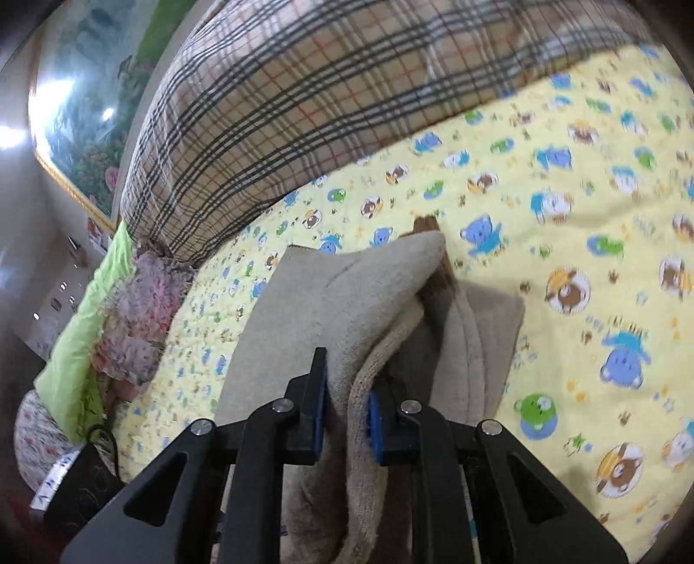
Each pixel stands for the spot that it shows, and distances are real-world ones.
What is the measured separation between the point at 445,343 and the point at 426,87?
0.301 meters

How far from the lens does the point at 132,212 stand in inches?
22.56

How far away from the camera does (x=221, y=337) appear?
41.4 centimetres

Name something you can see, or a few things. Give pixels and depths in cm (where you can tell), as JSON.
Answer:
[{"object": "green pillow", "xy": [83, 330]}, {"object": "beige garment", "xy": [373, 286]}, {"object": "floral cloth", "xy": [135, 321], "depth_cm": 60.0}]

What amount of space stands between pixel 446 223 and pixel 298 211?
241mm

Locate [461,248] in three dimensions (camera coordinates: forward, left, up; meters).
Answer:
(0.197, -0.093, 0.031)

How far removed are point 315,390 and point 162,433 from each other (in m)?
0.555

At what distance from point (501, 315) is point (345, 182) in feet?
0.917

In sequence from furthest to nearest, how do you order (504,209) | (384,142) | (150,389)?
(150,389) > (384,142) > (504,209)

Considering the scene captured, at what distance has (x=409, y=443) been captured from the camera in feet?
0.221

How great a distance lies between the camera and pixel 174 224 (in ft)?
1.787

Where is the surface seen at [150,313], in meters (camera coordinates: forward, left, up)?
(0.627, 0.564, -0.079)

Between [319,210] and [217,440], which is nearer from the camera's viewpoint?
[217,440]

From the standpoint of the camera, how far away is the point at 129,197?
21.35 inches

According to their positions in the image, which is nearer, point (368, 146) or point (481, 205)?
point (481, 205)

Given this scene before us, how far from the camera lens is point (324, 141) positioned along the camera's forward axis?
1.169 feet

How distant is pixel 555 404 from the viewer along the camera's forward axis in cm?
10.1

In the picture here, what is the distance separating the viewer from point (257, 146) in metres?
0.373
